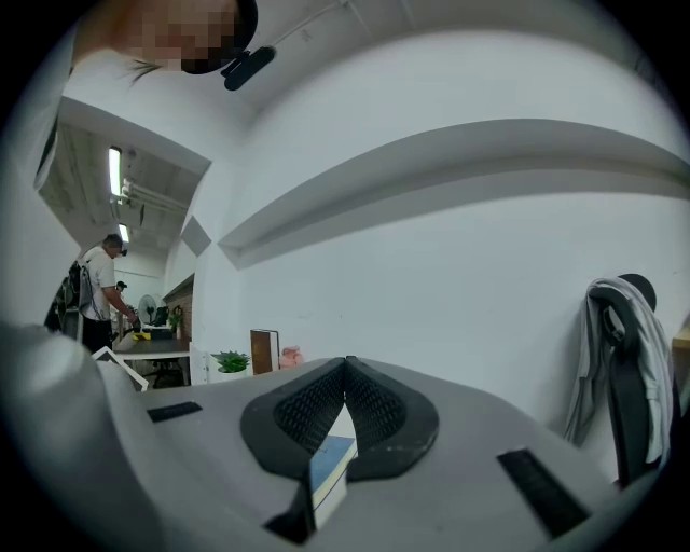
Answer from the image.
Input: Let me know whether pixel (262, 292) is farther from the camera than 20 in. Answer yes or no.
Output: Yes
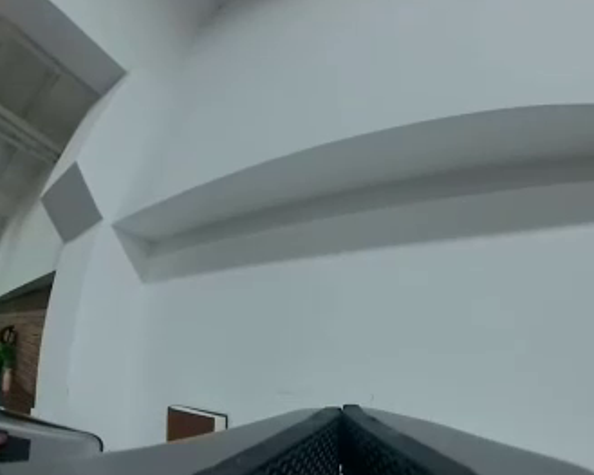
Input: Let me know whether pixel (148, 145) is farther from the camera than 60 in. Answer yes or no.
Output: No
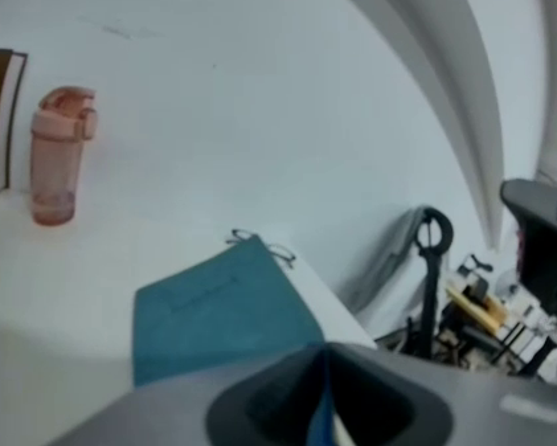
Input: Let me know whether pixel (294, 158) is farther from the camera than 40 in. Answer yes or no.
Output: No
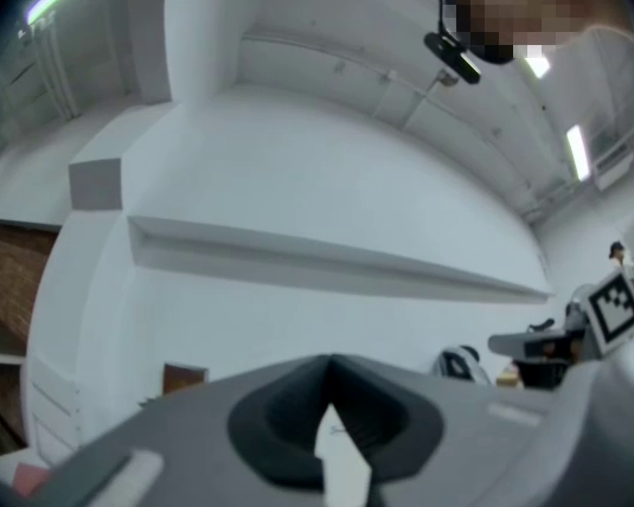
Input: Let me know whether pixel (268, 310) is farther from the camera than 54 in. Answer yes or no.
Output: No
